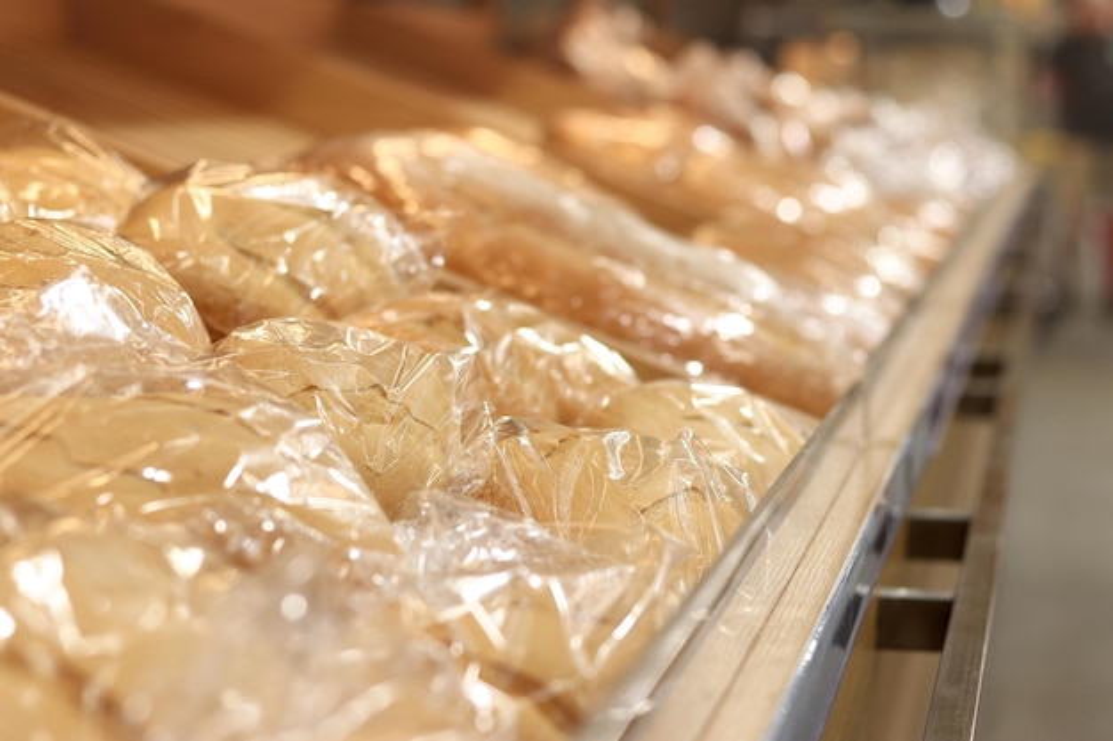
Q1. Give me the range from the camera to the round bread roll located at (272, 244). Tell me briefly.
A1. Looking through the camera, the round bread roll located at (272, 244) is about 4.0ft away.

